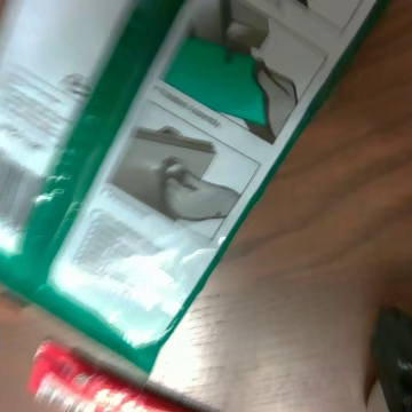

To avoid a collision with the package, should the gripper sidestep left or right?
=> Right
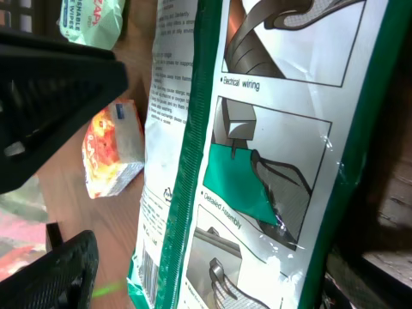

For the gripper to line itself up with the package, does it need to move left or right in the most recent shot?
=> Right
